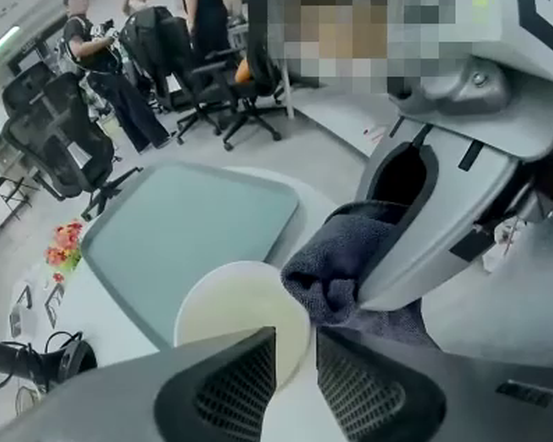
The cloth at column 336, row 272 vs the spot at pixel column 470, row 216: is the first one farther from the camera? (Y/N) Answer: Y
Which one is closer to the lens, the spot at pixel column 262, row 50 or the mug at column 230, row 311, in this image? Answer: the mug at column 230, row 311
Let me know the depth of the spot at pixel column 128, row 155. Answer: 193 cm
